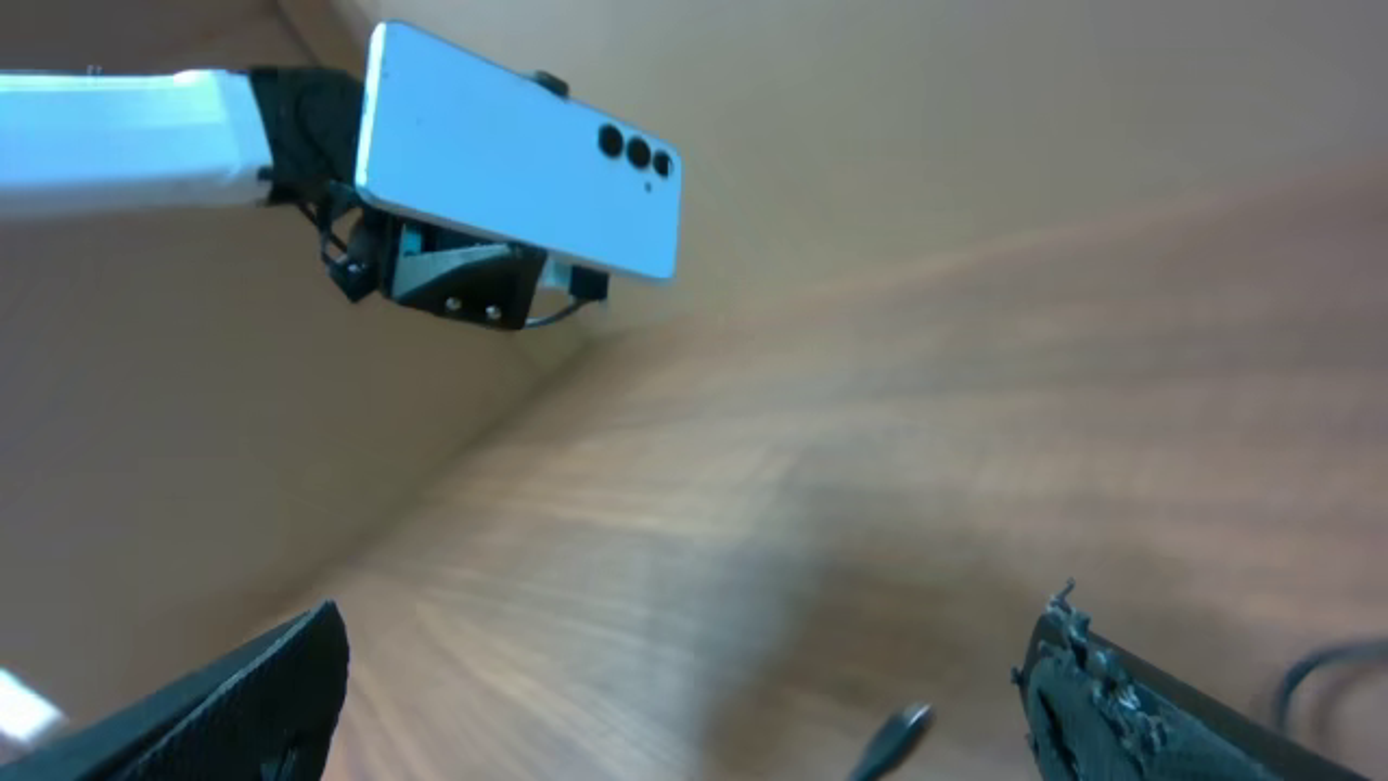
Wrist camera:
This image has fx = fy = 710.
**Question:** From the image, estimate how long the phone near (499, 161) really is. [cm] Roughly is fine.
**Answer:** 14 cm

